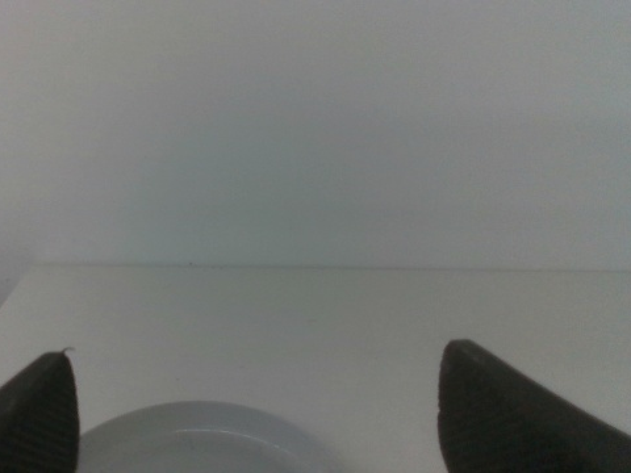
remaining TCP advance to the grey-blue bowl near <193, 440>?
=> 22.3cm.
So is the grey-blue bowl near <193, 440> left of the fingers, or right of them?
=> Left.
